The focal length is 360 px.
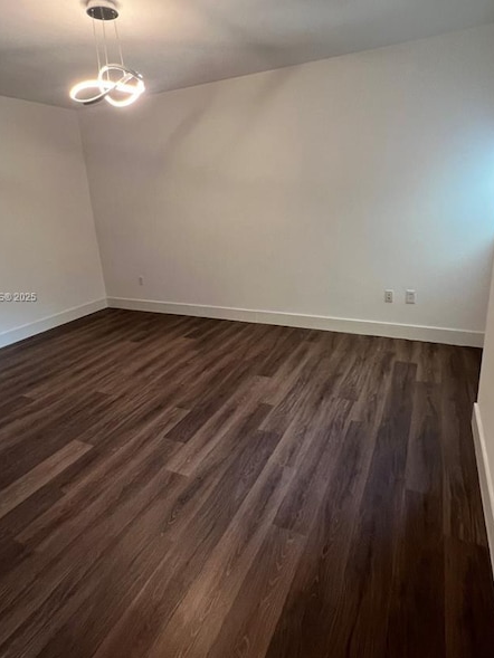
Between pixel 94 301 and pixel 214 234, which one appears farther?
pixel 94 301

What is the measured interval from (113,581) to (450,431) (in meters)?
1.91

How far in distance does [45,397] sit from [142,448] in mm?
1158

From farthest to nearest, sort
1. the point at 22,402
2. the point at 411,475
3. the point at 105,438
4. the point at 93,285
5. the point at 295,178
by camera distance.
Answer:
the point at 93,285, the point at 295,178, the point at 22,402, the point at 105,438, the point at 411,475

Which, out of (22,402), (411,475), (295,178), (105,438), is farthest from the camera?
(295,178)

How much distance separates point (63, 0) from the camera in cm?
184

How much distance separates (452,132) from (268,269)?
2020mm

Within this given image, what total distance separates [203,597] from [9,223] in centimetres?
395

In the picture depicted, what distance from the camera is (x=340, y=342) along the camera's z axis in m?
3.52

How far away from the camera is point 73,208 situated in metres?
4.40

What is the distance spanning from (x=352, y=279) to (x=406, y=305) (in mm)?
547

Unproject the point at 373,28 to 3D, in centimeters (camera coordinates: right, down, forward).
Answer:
(90, -214, 239)

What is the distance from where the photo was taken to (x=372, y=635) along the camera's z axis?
130 cm

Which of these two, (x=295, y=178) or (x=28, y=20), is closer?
(x=28, y=20)

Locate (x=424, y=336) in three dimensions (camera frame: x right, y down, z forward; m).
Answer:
(1.66, 0.05, 3.42)

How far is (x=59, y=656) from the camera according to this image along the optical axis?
131 cm

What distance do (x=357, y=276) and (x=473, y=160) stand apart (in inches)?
52.0

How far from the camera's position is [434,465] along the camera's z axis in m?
1.99

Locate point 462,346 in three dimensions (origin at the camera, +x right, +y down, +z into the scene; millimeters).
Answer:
(1931, 136, 3287)

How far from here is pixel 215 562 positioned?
157 cm

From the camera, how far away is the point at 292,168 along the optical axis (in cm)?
340

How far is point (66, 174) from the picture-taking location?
424 cm

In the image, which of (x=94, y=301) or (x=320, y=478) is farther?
(x=94, y=301)
